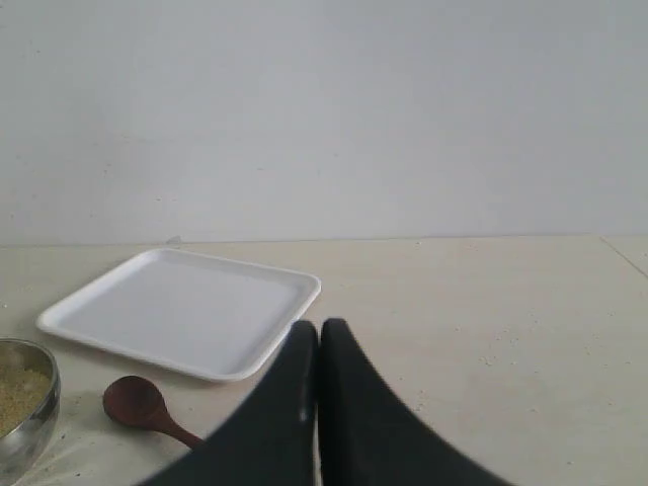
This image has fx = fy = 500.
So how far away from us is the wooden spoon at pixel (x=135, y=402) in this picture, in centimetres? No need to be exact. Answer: 41
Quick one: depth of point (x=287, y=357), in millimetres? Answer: 95
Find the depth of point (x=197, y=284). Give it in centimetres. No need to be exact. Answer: 60
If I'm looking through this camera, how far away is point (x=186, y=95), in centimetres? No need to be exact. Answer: 63
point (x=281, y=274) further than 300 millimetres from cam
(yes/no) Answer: yes
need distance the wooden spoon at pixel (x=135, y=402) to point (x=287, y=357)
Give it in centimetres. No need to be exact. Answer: 36
